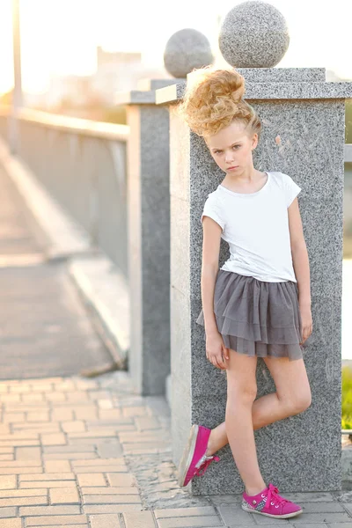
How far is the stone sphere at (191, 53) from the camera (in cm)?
505.1
